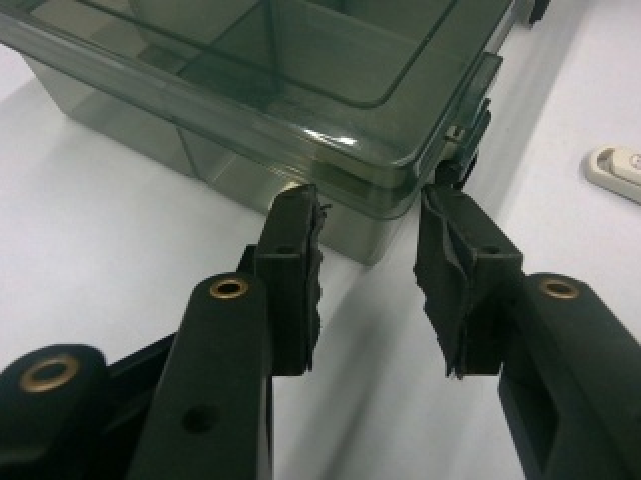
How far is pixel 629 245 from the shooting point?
13.2 centimetres

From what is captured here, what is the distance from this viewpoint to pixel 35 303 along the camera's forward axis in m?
0.123

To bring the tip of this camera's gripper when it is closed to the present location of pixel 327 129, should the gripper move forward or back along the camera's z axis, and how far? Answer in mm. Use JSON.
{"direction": "back", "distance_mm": 18}

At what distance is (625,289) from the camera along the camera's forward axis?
0.125 meters

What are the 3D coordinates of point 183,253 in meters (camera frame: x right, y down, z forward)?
(-0.041, 0.004, 0.131)

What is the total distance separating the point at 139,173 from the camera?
147mm

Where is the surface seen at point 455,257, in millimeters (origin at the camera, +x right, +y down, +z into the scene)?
(25, 3, 79)

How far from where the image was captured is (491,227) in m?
0.080

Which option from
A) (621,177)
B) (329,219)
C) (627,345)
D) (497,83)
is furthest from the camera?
(497,83)

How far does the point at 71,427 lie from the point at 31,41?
11.3 cm

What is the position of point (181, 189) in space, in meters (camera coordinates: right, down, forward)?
(-0.045, -0.017, 0.143)

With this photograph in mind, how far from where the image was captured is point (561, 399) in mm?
54

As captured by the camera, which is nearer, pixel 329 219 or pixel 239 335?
pixel 239 335

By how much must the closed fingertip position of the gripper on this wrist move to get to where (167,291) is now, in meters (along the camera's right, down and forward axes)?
(-0.059, 0.008, 0.013)

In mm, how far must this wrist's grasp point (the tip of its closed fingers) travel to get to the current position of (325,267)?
22

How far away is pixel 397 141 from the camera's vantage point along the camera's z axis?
92mm

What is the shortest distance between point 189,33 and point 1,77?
105 mm

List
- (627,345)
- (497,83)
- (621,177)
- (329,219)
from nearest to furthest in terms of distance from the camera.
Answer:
(627,345)
(329,219)
(621,177)
(497,83)

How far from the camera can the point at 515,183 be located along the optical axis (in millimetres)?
145

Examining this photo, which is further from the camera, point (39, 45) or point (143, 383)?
point (39, 45)

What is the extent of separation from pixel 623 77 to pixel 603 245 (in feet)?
0.288

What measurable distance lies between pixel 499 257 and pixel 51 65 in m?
0.129

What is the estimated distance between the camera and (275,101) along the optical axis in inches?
3.88

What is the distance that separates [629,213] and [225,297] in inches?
5.40

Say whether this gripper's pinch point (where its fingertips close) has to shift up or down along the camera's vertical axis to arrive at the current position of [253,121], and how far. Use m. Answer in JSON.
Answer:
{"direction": "up", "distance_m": 0.033}

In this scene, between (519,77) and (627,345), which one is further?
(519,77)

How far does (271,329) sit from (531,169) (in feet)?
0.384
